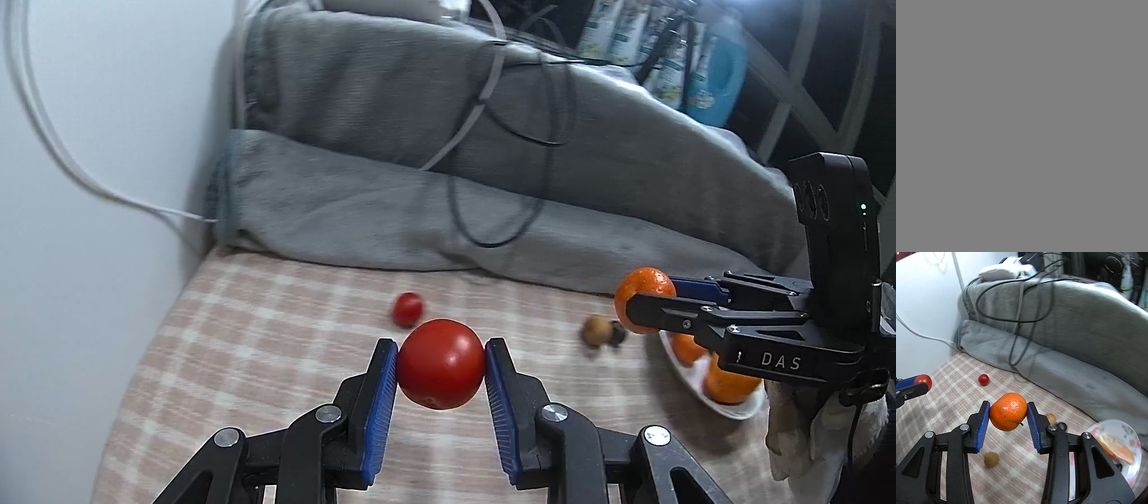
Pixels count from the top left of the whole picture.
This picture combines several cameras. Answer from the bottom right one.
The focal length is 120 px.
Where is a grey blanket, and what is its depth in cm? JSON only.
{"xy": [1073, 345], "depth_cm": 19.0}
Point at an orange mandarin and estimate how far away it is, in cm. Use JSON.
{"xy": [1008, 414], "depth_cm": 10.1}
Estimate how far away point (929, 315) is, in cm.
27.3
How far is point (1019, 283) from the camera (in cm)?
18.0
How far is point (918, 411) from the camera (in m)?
0.25
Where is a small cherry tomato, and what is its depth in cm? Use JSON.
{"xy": [983, 379], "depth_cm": 26.6}
